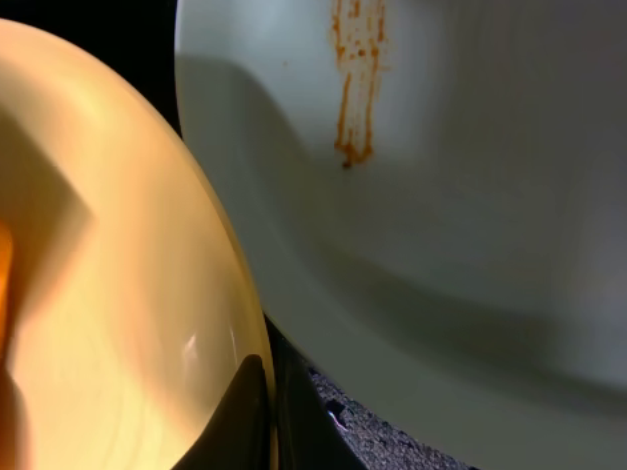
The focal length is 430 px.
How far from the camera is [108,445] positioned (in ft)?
0.37

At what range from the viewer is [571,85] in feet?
0.34

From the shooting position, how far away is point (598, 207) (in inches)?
4.00

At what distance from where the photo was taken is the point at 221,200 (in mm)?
103

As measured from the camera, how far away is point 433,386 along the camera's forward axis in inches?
3.82

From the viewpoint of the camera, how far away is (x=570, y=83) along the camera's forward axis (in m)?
0.10

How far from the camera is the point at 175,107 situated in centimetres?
12.1

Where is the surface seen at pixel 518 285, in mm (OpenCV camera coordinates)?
(47, 12, 105)

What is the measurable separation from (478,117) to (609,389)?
6.4cm

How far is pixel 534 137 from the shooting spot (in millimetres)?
105

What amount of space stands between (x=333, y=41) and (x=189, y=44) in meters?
0.04

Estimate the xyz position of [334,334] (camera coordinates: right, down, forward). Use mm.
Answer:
(5, 23, 100)

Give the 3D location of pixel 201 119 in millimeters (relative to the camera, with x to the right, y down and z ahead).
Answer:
(-28, -29, 105)

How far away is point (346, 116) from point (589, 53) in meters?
0.05

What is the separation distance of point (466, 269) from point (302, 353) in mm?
44

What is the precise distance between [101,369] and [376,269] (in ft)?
0.26

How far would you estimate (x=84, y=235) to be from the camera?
0.370ft
